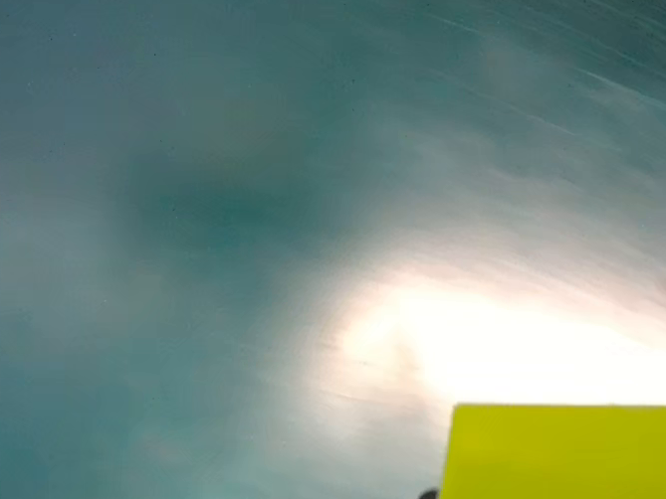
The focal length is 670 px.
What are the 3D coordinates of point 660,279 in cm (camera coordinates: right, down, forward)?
(8.5, 0.8, 16.2)

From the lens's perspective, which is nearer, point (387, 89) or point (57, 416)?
point (387, 89)

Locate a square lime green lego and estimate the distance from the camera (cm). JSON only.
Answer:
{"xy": [570, 466], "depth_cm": 7.3}

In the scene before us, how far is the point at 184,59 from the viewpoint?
0.676ft

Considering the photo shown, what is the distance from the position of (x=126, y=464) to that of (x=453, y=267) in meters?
0.134

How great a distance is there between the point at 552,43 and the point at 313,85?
6.7cm

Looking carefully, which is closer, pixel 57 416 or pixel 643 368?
pixel 643 368

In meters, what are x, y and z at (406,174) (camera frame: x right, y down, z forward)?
(0.021, -0.020, 0.186)

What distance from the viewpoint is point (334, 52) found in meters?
0.185

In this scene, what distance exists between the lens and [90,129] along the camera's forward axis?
0.745ft

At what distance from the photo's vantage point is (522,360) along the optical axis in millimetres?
186

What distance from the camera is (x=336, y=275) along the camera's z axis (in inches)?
8.05

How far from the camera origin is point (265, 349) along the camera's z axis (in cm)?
22.3

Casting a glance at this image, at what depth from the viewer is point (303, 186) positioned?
201mm

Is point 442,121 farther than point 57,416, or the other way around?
point 57,416

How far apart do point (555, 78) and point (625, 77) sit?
0.018 m

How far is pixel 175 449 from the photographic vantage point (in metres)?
0.249

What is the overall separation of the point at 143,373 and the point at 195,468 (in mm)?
33
